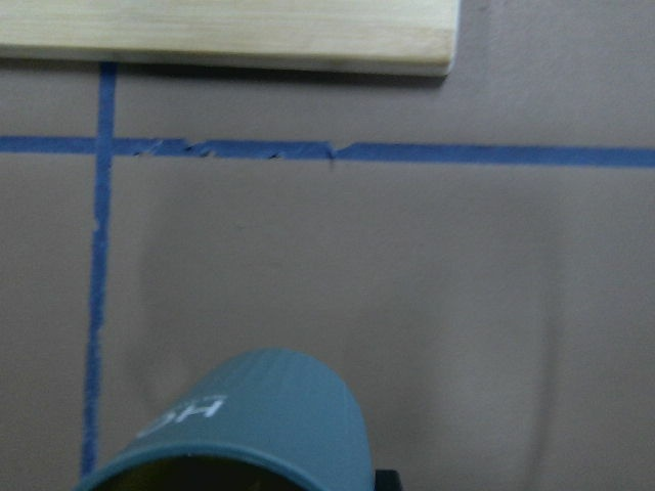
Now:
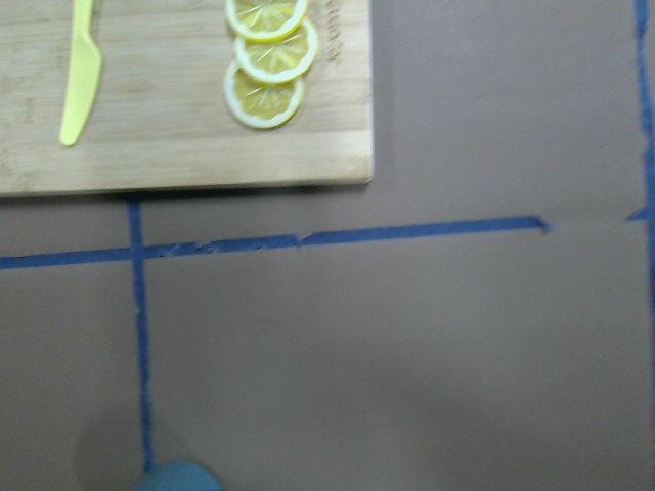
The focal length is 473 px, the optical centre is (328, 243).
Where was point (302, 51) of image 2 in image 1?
out of view
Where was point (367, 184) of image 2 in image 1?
[444, 78]
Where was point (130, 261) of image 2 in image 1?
[94, 156]
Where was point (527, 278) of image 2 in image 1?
out of view
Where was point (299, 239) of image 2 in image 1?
[334, 150]
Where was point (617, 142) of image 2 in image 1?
out of view
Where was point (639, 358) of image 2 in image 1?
out of view
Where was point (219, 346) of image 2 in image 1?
[201, 291]
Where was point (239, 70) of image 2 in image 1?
out of view
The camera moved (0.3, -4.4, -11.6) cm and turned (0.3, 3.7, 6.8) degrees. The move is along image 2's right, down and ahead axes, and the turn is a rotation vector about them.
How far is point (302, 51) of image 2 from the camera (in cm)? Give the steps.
Match in image 1: out of view, so can't triangulate
Estimated depth ≈ 34.0 cm
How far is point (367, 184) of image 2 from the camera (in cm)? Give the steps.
Match in image 1: (444, 78)
Lens distortion: small
Corrected for the turn = (444, 78) rotated by (-0.3, -3.7, -6.8) degrees = (392, 72)
Disparity in y = 72 − 184 = -112 px
Pixels from centre = 72 − 243 = -171 px
Depth = (focal length × move down − pixels from centre × move ahead) ÷ disparity = (473 × (-4.4) − (-171) × (-11.6)) ÷ (-112) = (-2081.2 − 1983.6) ÷ (-112) = -4064.8 ÷ (-112) = 36.3 cm
